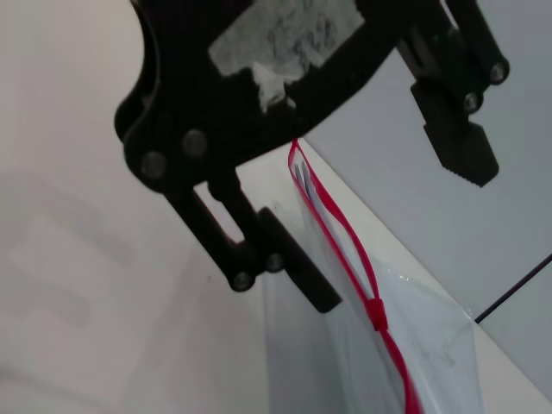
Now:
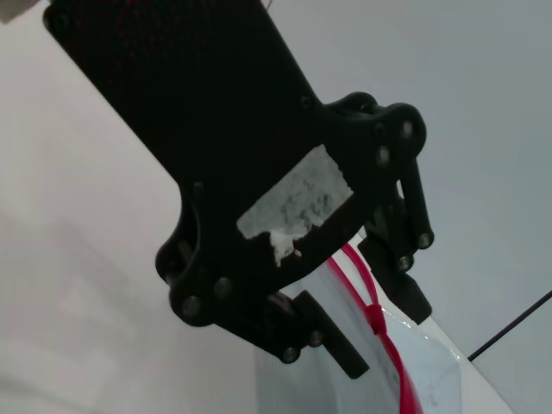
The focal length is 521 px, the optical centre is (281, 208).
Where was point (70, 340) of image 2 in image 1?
[66, 306]
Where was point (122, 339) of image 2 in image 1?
[121, 304]
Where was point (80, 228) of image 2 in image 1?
[73, 193]
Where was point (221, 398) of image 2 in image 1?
[228, 362]
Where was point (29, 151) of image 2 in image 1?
[16, 115]
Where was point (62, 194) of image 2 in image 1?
[52, 158]
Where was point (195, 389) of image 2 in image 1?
[200, 353]
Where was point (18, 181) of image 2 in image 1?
[5, 146]
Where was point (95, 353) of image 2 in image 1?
[93, 318]
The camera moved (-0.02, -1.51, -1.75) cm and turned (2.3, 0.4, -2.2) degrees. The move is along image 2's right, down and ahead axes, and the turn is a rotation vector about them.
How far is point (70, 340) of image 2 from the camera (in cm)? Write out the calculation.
Match in image 1: (66, 306)
Lens distortion: small
With the camera's turn undone = (66, 306) rotated by (-2.3, -0.4, 2.2) degrees = (56, 320)
Parallax in y = 320 − 340 = -20 px
Pixels from centre = 320 − 208 = 112 px
Depth = (focal length × move down − pixels from centre × move ahead) ÷ parallax = (521 × (-1.51) − 112 × (-1.75)) ÷ (-20) = (-786.71 − (-196)) ÷ (-20) = -590.71 ÷ (-20) = 29.5 cm
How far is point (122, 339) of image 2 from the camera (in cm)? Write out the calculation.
Match in image 1: (121, 304)
Lens distortion: small
With the camera's turn undone = (121, 304) rotated by (-2.3, -0.4, 2.2) degrees = (112, 320)
Parallax in y = 320 − 339 = -19 px
Pixels from centre = 320 − 208 = 112 px
Depth = (focal length × move down − pixels from centre × move ahead) ÷ parallax = (521 × (-1.51) − 112 × (-1.75)) ÷ (-19) = (-786.71 − (-196)) ÷ (-19) = -590.71 ÷ (-19) = 31.1 cm
